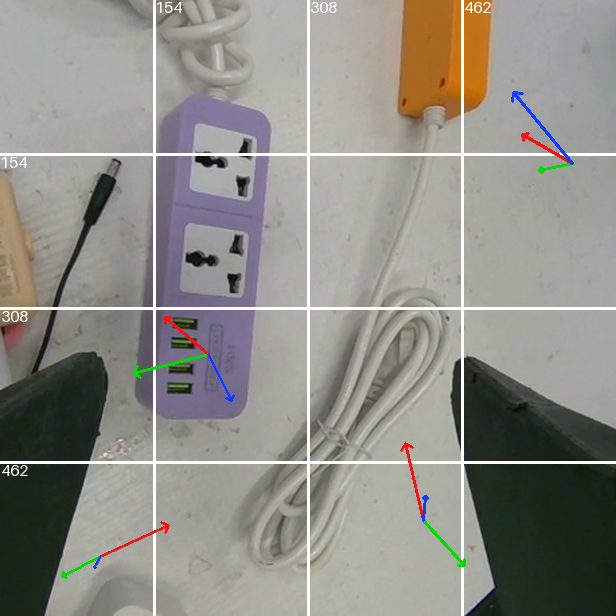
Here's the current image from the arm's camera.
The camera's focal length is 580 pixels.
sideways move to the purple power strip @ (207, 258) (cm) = left: 4.0
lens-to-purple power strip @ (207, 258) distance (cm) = 28.9
